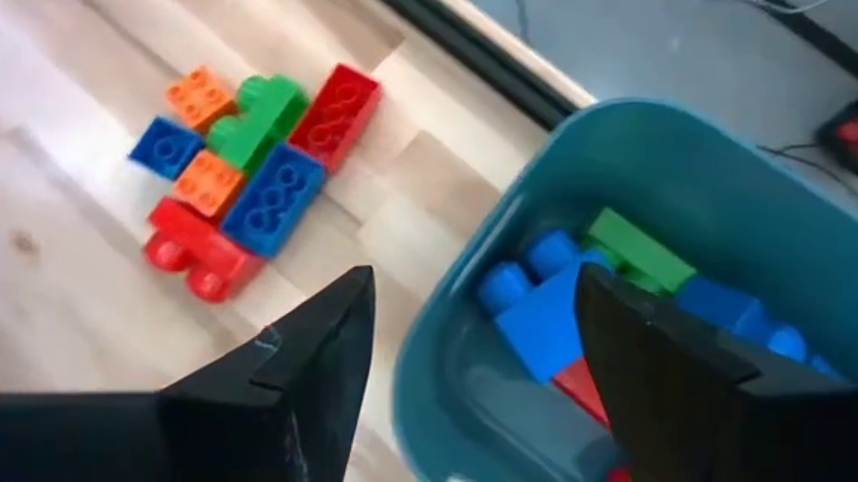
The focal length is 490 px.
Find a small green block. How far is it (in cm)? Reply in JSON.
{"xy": [246, 134], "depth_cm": 29.2}
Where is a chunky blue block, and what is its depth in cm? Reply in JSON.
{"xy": [537, 323], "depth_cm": 23.7}
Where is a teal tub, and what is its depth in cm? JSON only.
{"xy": [634, 157], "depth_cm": 24.3}
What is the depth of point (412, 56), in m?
0.342
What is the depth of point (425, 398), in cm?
23.4
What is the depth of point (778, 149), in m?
1.238
